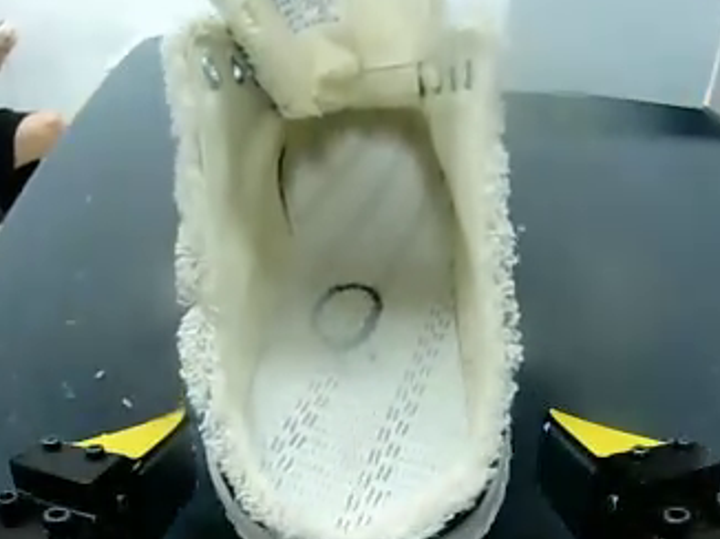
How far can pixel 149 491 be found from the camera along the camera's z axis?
83 millimetres

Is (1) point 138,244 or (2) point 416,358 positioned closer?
(2) point 416,358

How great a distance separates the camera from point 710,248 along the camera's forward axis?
0.20m

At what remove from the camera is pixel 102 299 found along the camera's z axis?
177 millimetres

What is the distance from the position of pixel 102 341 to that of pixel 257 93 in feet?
0.36

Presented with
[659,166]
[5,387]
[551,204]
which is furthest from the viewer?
[659,166]

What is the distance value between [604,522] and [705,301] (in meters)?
0.16

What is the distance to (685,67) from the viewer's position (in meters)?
0.37

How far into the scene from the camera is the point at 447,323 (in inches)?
5.95

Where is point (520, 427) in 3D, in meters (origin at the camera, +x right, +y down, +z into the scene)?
(0.049, 0.049, 0.134)

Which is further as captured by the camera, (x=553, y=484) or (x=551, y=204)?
(x=551, y=204)

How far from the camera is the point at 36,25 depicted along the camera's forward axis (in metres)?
1.15

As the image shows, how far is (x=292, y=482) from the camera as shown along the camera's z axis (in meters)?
0.10

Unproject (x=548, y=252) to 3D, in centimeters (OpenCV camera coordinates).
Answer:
(8.6, -0.7, 20.1)

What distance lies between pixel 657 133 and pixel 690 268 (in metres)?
0.20

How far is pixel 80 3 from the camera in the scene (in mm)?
1149

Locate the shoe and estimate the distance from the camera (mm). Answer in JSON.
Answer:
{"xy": [343, 330], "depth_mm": 152}

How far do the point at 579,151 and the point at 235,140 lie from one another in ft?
0.80
